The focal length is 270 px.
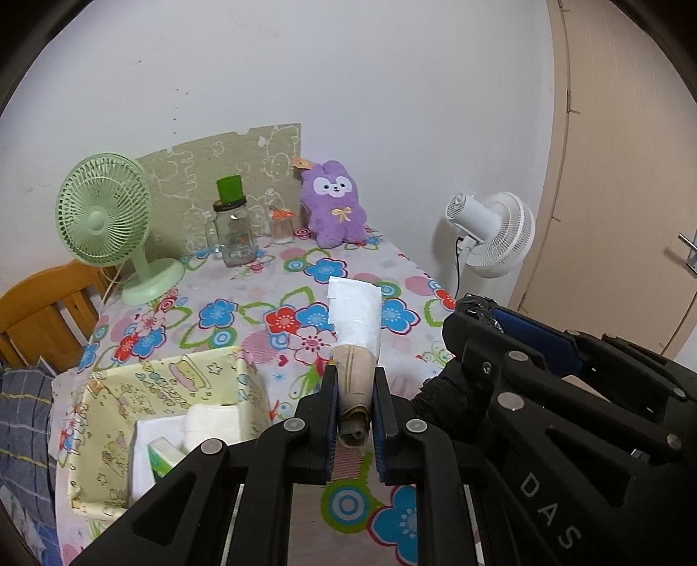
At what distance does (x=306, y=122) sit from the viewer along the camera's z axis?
1.735ft

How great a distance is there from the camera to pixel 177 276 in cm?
49.8

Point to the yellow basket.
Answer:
(105, 418)

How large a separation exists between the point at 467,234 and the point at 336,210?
0.416m

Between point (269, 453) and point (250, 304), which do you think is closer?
point (269, 453)

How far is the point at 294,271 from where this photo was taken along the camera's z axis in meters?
0.513

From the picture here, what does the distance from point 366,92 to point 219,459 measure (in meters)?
0.747

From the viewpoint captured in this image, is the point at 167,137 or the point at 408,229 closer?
the point at 167,137

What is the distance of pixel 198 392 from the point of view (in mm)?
232

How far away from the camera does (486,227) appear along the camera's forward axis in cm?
68.7

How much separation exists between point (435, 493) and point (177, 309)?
1.659ft

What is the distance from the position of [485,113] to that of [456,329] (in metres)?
0.938

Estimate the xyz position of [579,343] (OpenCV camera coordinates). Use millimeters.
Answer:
(104, 18, 87)

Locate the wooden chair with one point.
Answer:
(39, 313)

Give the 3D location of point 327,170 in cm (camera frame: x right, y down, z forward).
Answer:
(-5.6, -32.4, 58.9)

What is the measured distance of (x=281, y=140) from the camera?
0.535 metres

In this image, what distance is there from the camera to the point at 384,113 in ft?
1.885

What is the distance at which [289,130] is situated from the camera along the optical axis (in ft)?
1.731

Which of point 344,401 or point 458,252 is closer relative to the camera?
point 344,401

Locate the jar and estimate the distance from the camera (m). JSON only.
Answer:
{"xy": [233, 237], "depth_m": 0.493}
